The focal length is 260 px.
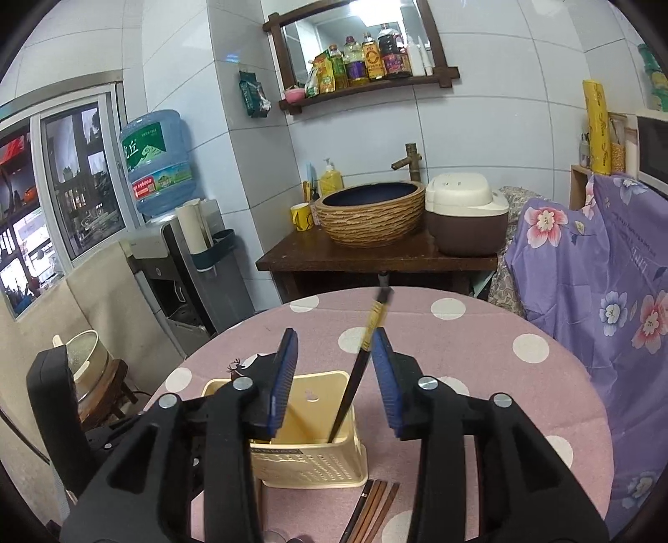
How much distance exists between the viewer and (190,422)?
2.38 inches

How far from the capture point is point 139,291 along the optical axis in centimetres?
86.9

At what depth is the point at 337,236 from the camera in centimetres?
80.4

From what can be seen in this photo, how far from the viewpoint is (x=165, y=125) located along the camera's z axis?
652mm

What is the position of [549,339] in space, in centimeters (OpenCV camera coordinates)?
(37.1, 12.1, 31.5)

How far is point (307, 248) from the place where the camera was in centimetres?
90.4

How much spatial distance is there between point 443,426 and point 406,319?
1.409ft

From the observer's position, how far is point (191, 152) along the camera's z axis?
0.831m

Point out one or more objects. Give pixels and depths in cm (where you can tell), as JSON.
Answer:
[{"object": "gold band", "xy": [373, 323]}, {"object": "cream plastic utensil holder", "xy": [309, 455], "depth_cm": 15.9}]

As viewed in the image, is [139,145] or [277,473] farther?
[139,145]

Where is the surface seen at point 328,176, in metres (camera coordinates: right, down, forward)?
(-0.028, -0.402, 1.057)

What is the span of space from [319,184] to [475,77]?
834 mm

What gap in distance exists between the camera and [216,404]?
65 mm

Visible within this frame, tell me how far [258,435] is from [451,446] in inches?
2.15

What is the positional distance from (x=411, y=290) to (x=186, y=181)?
843 millimetres

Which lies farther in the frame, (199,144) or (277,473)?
(199,144)

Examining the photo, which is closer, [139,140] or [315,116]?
[139,140]

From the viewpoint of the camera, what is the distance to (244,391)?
0.073 m
